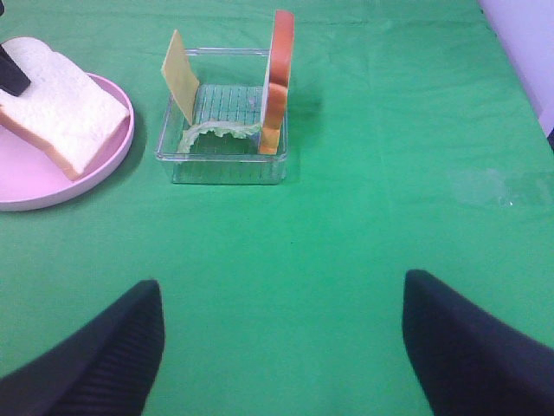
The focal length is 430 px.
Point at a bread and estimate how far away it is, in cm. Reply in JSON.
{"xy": [64, 114], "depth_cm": 46.1}
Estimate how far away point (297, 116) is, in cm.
53.4
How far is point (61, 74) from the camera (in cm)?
46.8
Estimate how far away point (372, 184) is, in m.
0.464
